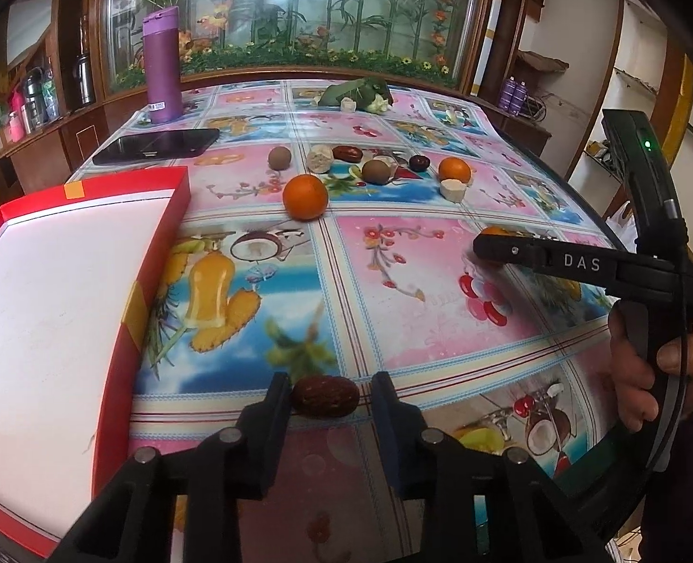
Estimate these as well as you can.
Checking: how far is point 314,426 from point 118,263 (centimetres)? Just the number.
16.4
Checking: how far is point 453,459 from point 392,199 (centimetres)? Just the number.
22.4
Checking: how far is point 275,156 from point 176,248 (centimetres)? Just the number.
13.2
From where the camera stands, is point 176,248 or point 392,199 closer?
point 176,248
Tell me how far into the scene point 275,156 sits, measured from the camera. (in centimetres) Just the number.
25.2
